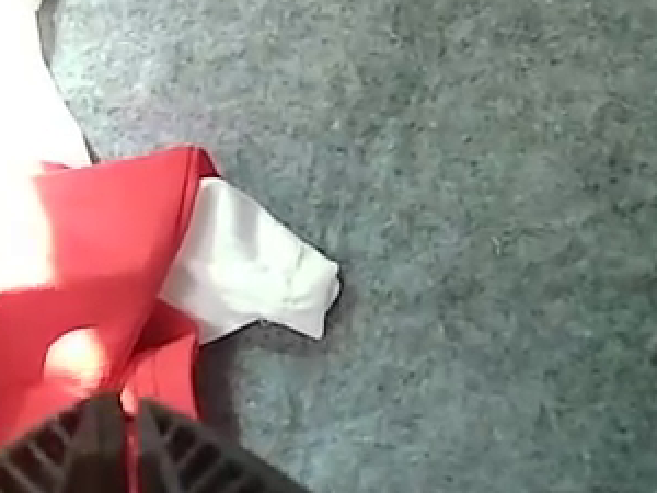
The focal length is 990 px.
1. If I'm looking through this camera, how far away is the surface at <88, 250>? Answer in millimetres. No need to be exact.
252 millimetres, roughly.
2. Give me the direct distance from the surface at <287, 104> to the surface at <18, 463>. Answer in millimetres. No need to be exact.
Around 206 millimetres.
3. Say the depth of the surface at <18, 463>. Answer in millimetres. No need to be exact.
The surface at <18, 463> sits about 115 millimetres away.
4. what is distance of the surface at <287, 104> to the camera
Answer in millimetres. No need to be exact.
I'd estimate 307 millimetres.
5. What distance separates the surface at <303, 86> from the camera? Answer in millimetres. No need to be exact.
That's 307 millimetres.
